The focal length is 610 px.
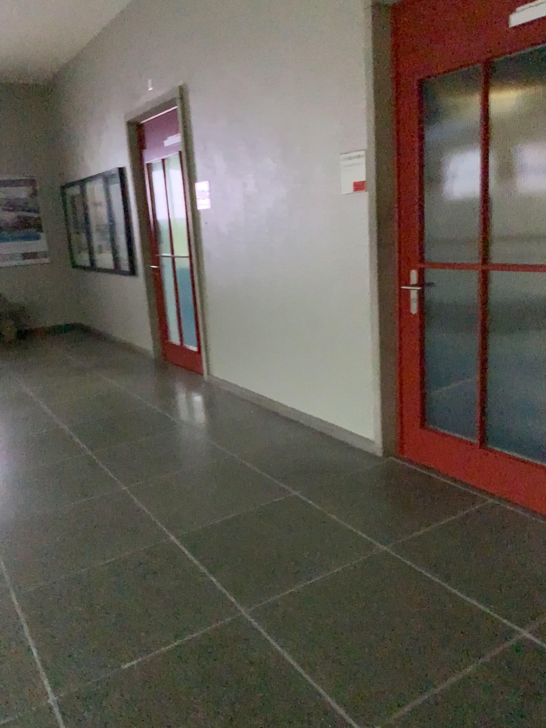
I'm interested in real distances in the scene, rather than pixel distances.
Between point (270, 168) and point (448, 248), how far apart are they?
1336 mm

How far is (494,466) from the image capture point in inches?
117

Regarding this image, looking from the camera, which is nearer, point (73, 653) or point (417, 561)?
point (73, 653)

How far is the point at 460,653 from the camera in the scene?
1.95 m

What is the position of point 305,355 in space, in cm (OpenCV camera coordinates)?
(22, -6, 408)

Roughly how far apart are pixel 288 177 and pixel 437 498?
2.18 meters

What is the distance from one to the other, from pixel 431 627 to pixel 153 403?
3.19 m

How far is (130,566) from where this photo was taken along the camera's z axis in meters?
2.56

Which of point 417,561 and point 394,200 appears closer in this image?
point 417,561

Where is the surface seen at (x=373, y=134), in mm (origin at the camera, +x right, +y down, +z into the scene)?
(520, -1183, 3105)

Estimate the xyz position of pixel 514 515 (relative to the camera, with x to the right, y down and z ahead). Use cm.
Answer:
(109, 68, 275)

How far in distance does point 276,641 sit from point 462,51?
2.54m

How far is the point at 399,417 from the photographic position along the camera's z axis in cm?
337

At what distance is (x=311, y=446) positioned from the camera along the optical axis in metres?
3.77

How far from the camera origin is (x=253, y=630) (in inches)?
83.8

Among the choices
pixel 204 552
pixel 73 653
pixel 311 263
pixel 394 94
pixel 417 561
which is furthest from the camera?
pixel 311 263

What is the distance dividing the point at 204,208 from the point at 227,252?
1.66 feet

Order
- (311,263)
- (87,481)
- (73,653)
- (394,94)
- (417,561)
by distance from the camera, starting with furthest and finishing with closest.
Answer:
1. (311,263)
2. (87,481)
3. (394,94)
4. (417,561)
5. (73,653)

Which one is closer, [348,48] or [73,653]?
[73,653]

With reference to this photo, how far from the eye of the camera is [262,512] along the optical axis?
296 cm

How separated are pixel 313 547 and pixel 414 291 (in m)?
1.40

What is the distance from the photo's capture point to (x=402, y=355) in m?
3.27

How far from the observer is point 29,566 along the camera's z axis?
8.61 feet
